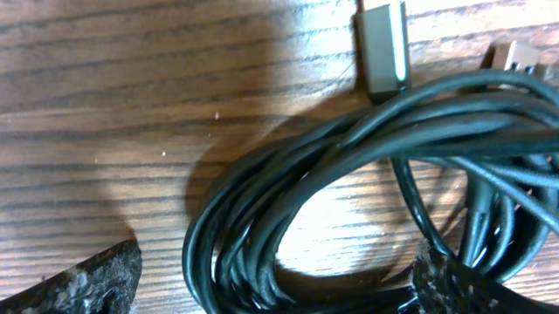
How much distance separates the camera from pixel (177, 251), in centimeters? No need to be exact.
~10 cm

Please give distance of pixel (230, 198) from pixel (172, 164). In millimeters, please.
~20 mm

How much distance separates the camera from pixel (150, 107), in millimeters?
~77 mm

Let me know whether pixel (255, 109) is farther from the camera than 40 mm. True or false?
true

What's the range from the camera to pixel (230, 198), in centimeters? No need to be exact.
~8 cm

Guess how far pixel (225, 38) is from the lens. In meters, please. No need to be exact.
~0.07 m

